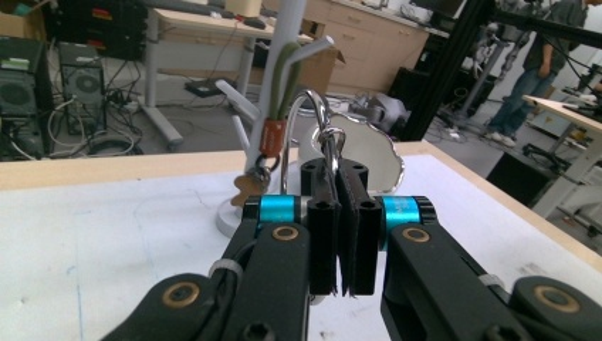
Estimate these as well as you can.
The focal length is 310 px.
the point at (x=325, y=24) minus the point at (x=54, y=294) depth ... 2.423 metres
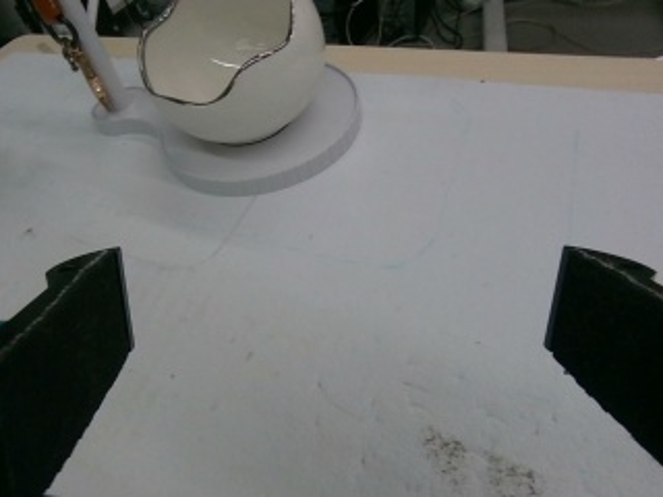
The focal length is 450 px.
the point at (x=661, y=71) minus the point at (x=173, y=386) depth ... 0.138 metres
